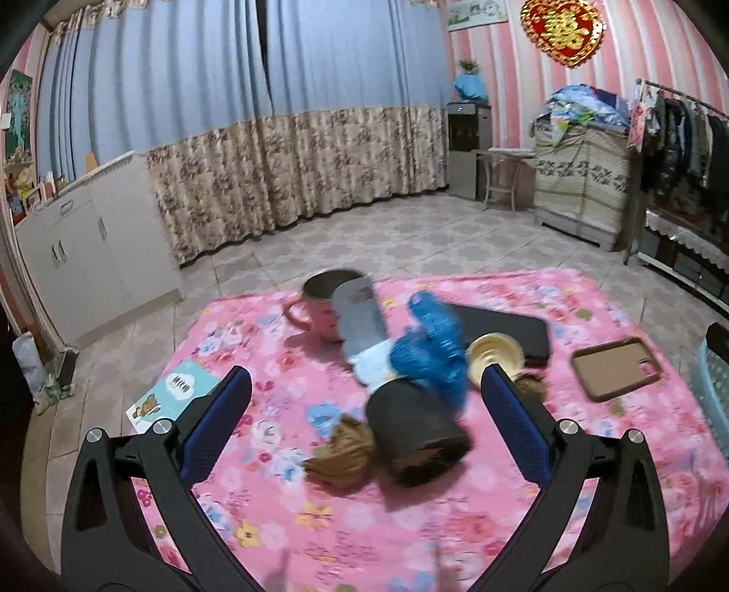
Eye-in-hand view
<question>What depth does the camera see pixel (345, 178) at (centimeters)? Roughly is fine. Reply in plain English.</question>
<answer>The range from the camera to pixel (345, 178) is 241 cm.</answer>
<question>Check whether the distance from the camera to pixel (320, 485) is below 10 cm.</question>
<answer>no</answer>
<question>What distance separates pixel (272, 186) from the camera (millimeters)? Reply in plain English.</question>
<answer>Relative to the camera, pixel (272, 186) sits at a depth of 2050 mm.</answer>
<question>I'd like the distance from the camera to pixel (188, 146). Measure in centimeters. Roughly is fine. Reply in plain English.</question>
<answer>Measured from the camera, pixel (188, 146) is 156 cm away.</answer>
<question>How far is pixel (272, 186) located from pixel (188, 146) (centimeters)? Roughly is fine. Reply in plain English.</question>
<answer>The estimated distance from pixel (188, 146) to pixel (272, 186) is 77 cm.</answer>
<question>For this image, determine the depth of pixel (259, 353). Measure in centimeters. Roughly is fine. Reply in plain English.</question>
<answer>The camera sees pixel (259, 353) at a depth of 34 cm.</answer>
